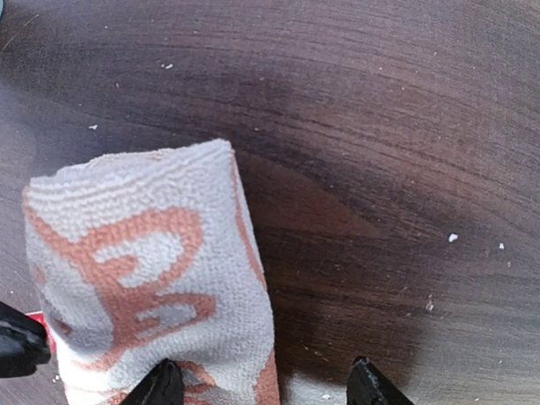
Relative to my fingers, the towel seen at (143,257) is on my left.
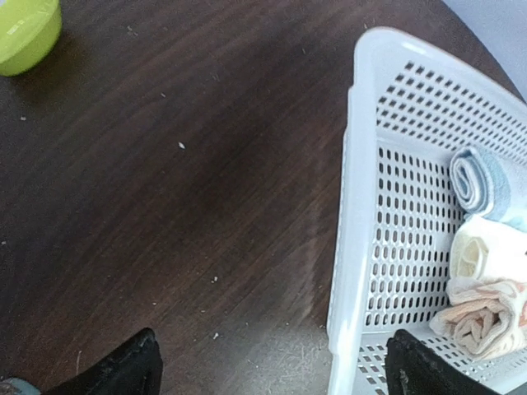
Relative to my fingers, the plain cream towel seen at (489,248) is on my right.
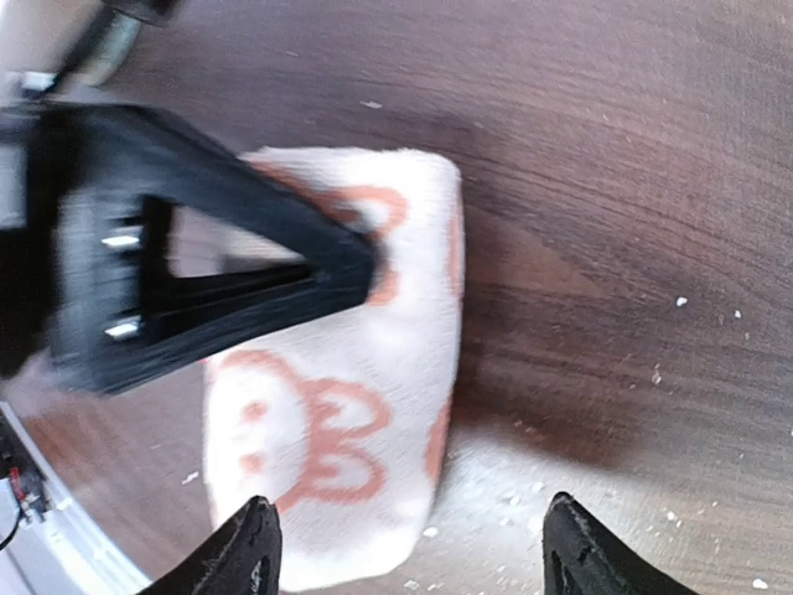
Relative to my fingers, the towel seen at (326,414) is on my left.
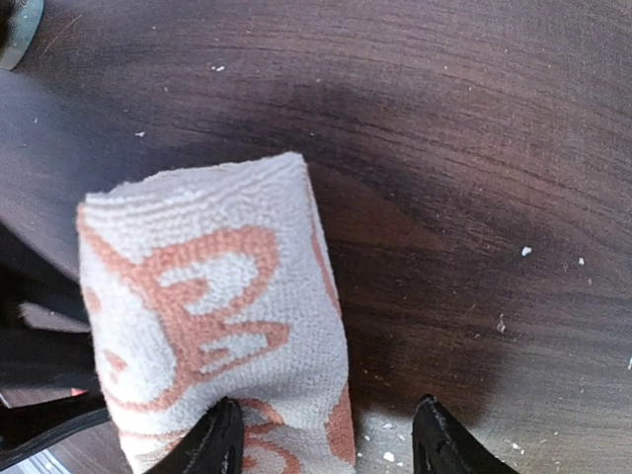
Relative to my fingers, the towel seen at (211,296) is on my left.
